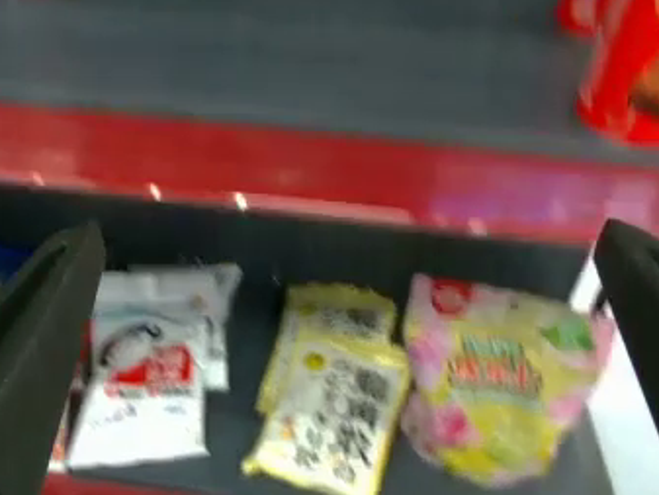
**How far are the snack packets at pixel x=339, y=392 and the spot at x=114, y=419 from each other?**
approx. 23.2 centimetres

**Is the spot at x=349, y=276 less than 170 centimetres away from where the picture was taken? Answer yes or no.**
yes

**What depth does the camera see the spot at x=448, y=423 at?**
approx. 61.6 centimetres

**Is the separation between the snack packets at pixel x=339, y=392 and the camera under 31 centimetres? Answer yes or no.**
no

